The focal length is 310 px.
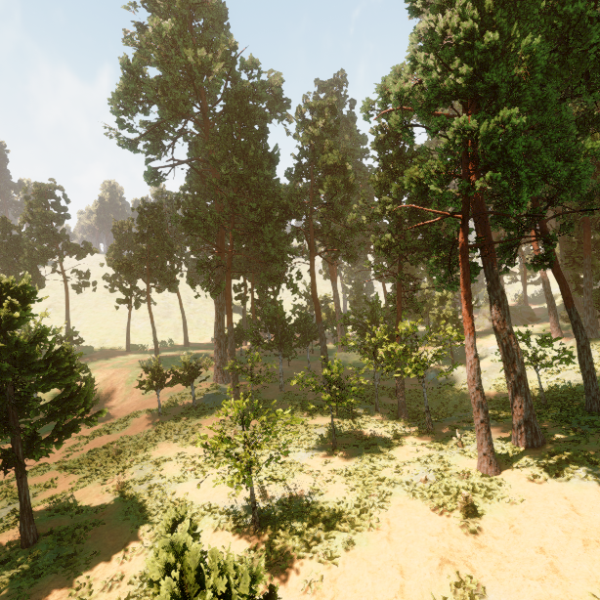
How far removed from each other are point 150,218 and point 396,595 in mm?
49375

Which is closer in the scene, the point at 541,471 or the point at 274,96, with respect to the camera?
the point at 541,471

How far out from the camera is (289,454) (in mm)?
19174

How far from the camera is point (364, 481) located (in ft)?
49.0

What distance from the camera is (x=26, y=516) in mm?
13228

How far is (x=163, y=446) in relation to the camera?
21.8m

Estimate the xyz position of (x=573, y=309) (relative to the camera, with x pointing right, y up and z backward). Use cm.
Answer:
(1565, -51, -1771)

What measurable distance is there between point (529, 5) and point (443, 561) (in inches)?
796

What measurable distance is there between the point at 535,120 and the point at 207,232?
27.5 metres

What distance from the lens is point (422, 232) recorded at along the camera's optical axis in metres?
23.2

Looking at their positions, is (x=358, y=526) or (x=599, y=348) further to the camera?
(x=599, y=348)

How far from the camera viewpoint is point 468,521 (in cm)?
1133

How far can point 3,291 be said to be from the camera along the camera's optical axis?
13.0 m

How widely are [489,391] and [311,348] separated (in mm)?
28531

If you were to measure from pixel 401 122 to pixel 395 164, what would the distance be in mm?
11157

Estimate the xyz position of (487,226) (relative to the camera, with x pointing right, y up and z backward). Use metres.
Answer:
(9.96, 3.94, -16.44)

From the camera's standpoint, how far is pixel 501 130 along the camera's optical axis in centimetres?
1057

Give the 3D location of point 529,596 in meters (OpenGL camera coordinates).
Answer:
(6.01, -7.76, -8.23)

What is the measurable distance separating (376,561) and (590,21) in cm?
2230

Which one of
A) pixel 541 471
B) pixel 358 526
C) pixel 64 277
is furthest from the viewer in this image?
pixel 64 277

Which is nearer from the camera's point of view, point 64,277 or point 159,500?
point 159,500

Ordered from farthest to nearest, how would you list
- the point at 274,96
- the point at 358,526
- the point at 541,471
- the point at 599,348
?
the point at 274,96
the point at 599,348
the point at 541,471
the point at 358,526

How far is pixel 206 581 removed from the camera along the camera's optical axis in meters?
3.32
